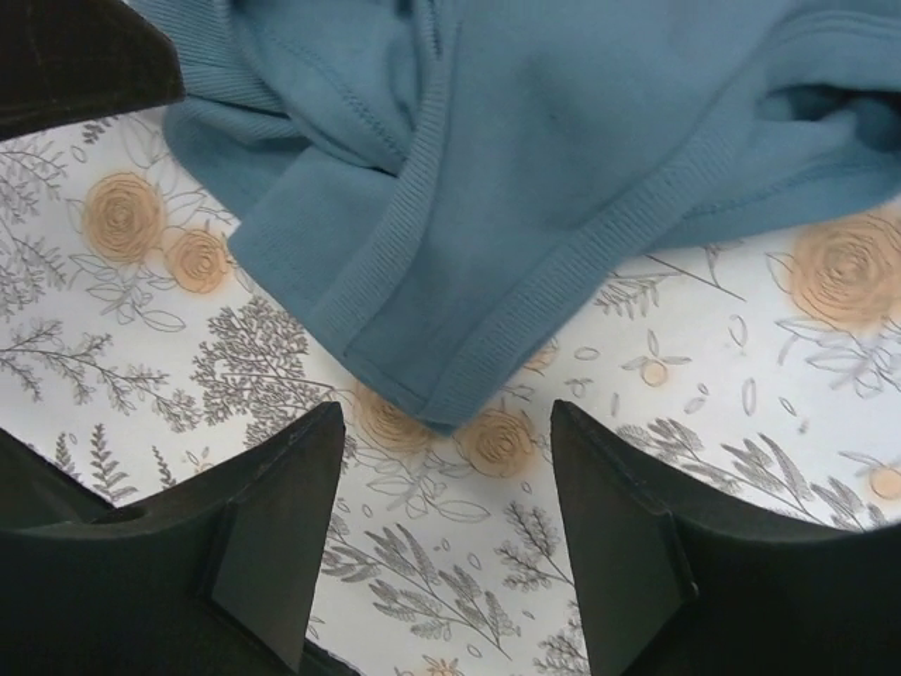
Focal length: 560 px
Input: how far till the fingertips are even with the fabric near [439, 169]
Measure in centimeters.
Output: 6.3
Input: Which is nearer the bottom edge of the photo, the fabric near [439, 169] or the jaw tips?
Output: The jaw tips.
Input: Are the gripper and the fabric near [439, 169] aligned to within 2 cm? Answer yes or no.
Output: No.
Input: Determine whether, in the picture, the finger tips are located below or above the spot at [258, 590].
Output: Above.
